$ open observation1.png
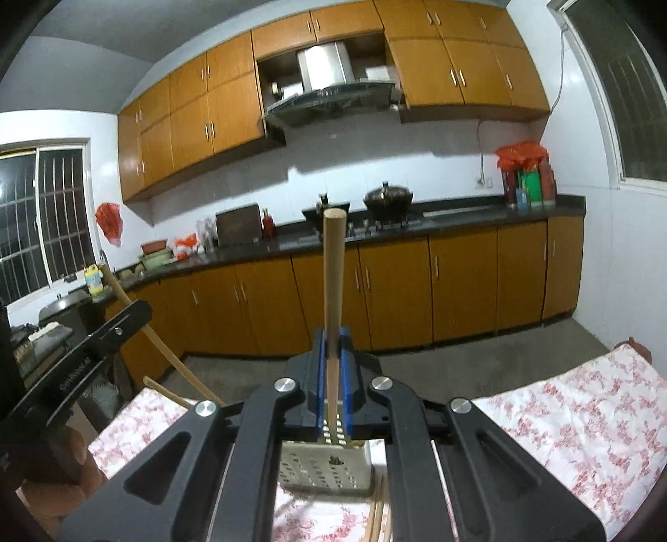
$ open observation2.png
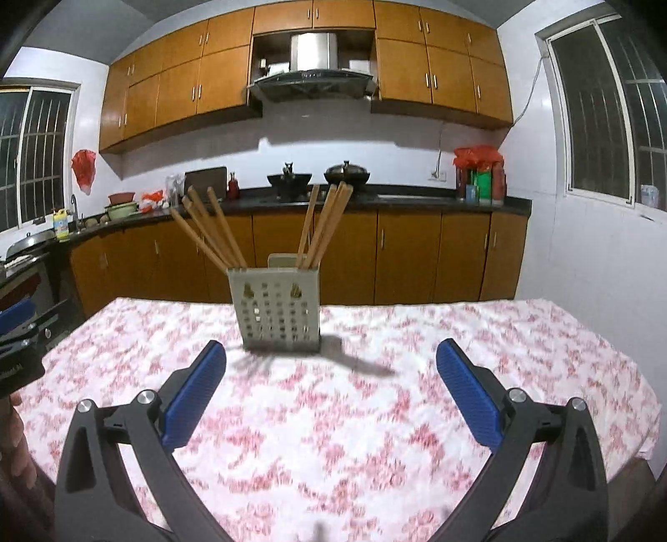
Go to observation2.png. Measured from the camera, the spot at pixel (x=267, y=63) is 5.1 ft away.
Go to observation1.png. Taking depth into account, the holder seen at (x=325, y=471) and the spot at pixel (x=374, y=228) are 4.3 ft apart.
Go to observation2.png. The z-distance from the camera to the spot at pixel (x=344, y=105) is 5.7 ft.
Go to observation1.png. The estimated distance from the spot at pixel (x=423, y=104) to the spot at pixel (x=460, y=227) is 2.6 ft.
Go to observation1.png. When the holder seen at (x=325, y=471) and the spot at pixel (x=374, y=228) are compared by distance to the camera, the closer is the holder seen at (x=325, y=471).
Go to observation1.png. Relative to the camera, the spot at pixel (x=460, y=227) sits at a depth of 4.0 ft.
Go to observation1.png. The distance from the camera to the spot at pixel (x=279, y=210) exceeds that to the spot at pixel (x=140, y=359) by 1.9 ft.
